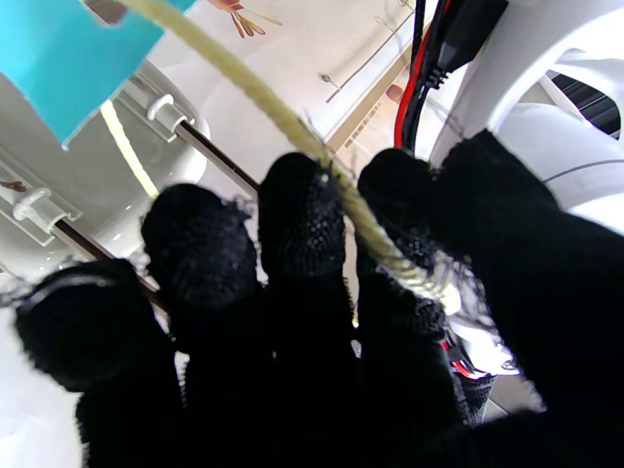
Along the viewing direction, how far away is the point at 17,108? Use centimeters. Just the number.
20

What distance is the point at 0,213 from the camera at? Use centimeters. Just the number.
19

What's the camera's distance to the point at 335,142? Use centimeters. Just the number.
62

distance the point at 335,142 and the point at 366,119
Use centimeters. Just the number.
9

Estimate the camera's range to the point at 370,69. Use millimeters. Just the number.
719

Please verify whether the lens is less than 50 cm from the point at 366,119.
Nope

